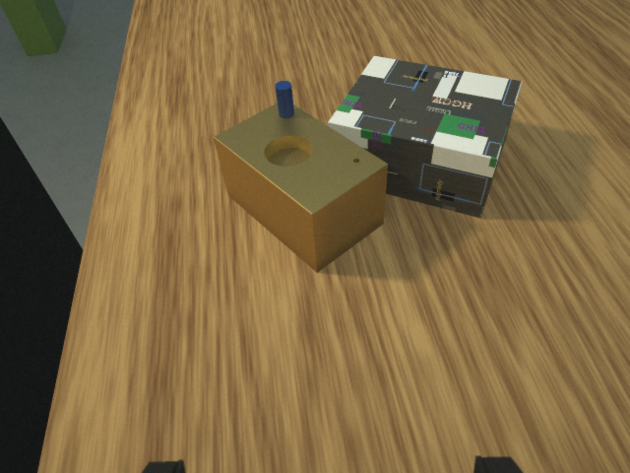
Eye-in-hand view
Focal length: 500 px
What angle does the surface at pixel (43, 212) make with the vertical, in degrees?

0°.

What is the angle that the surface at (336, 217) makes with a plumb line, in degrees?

0°.

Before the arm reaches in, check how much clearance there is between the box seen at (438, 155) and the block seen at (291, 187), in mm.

5 millimetres.

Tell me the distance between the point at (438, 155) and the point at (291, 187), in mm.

111 millimetres.

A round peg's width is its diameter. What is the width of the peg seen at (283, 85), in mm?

12 millimetres.

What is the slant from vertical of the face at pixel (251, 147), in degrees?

90°.

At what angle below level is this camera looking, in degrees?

48°.

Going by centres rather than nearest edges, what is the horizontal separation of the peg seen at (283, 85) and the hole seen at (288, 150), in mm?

45 millimetres.

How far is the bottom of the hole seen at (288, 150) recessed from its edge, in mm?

12 millimetres.

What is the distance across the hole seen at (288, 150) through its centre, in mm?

35 millimetres.

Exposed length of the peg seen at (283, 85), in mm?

25 millimetres.

